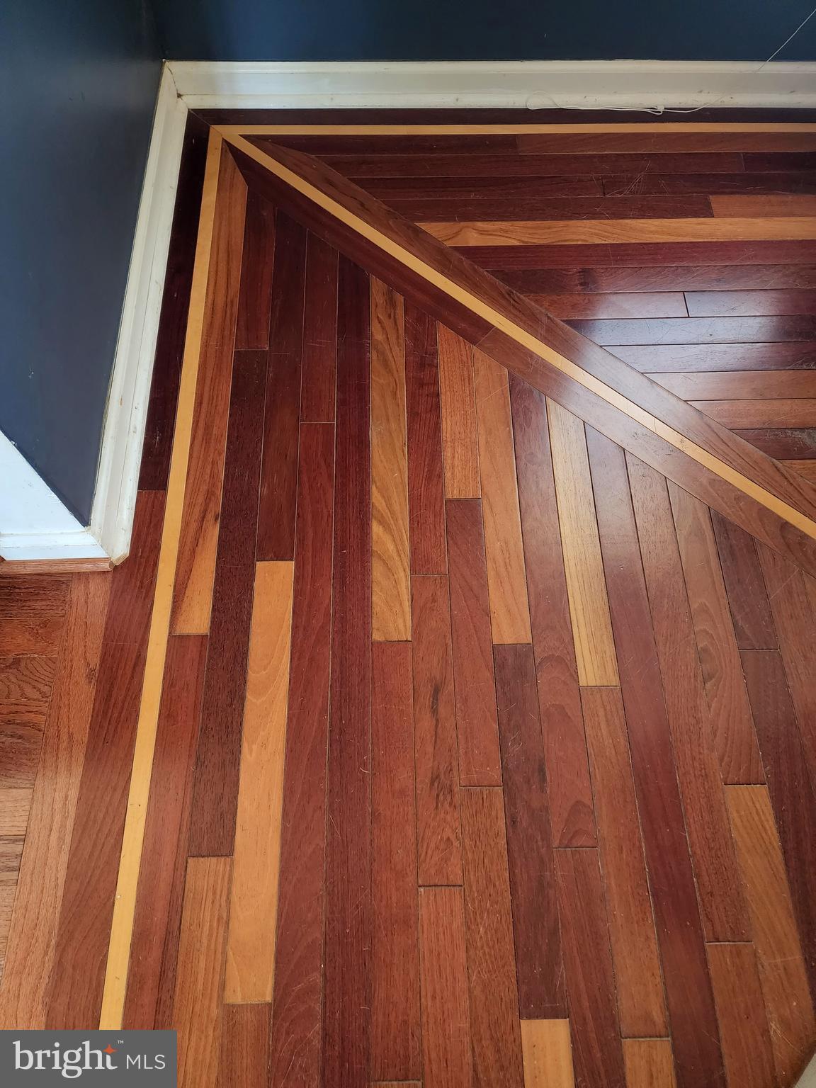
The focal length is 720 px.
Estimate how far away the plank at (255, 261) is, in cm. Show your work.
Edge pixels: (260, 196), (250, 351)
Physical size: about 28.1 cm
Apparent size = sqrt((260 - 250)^2 + (351 - 196)^2) = 155 px
Distance from the camera = focal length * physical size / apparent size = 720 * 28.1 / 155 = 130.5 cm
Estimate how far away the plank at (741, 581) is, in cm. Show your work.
Edge pixels: (728, 520), (756, 650)
Physical size: about 19.8 cm
Apparent size = sqrt((756 - 728)^2 + (650 - 520)^2) = 133 px
Distance from the camera = focal length * physical size / apparent size = 720 * 19.8 / 133 = 107.2 cm
